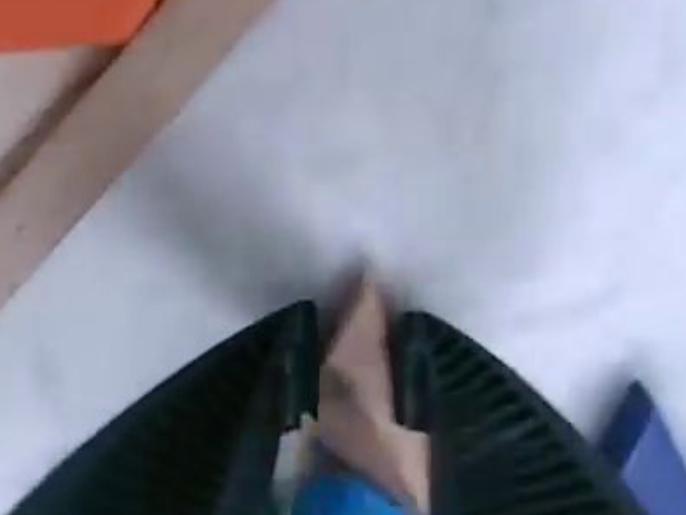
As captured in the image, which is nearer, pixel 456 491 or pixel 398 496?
pixel 456 491

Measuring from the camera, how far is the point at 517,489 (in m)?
0.088

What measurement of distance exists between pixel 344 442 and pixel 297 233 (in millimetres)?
36

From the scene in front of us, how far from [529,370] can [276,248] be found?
1.76 inches

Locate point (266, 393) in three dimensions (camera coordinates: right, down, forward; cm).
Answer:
(-1.0, 1.7, 10.3)

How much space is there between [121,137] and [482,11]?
4.9 cm

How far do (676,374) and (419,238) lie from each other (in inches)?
1.88

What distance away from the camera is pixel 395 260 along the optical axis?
0.116 metres

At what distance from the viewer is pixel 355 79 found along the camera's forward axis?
0.338ft

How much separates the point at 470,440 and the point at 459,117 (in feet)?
0.138

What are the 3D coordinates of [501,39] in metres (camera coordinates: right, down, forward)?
(0.021, -0.028, 0.100)

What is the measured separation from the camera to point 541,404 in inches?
3.94

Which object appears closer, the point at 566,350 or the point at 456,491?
the point at 456,491

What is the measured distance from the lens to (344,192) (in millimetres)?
111

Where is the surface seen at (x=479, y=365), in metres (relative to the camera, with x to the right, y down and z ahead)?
(0.019, 0.015, 0.108)

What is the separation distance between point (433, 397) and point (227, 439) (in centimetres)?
2.7

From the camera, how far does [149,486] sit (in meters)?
0.089

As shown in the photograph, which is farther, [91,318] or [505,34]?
[91,318]

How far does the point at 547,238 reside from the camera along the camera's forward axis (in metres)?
0.114

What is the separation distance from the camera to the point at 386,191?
0.364ft

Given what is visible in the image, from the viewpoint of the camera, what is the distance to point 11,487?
0.140 meters
